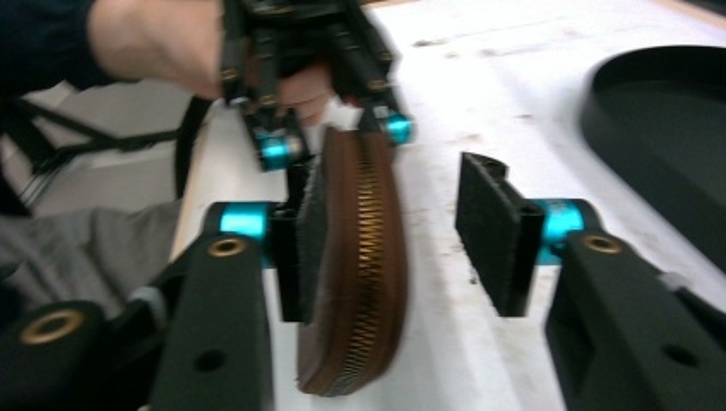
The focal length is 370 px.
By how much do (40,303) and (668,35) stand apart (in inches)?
24.68

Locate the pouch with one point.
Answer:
(355, 257)

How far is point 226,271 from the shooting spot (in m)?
0.069

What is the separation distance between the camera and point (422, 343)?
174mm

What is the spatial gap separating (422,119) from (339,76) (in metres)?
0.112

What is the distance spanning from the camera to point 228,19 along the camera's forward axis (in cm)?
18.6

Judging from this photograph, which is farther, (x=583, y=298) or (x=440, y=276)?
(x=440, y=276)

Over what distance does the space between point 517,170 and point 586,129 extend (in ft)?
0.197

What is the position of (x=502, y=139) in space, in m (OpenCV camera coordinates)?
(0.105, -0.050, 0.276)

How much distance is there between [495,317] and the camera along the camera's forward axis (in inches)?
7.05

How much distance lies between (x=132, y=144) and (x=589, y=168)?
1799mm

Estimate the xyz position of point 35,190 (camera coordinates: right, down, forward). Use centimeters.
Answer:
(-136.6, -6.4, 154.0)

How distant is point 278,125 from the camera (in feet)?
0.555

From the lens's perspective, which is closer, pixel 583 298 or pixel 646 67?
pixel 583 298

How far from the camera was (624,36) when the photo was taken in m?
0.375

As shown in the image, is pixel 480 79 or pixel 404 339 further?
pixel 480 79

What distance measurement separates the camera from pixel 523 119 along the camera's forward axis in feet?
0.958

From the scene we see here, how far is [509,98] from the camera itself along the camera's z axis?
12.34 inches
